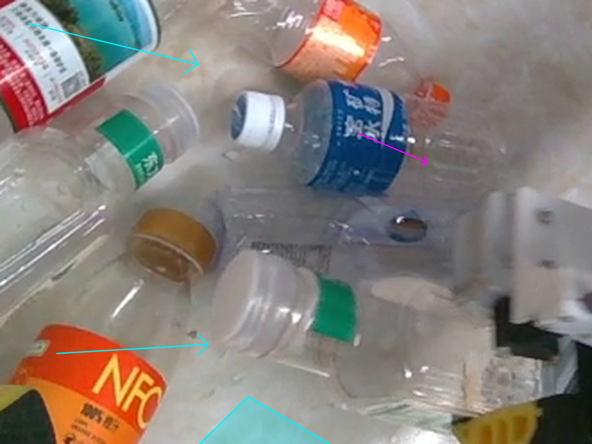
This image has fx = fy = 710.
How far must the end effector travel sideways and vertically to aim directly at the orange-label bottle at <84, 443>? Left 0.117 m and down 0.133 m.
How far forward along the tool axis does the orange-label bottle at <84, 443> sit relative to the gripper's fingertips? 0.119 m.
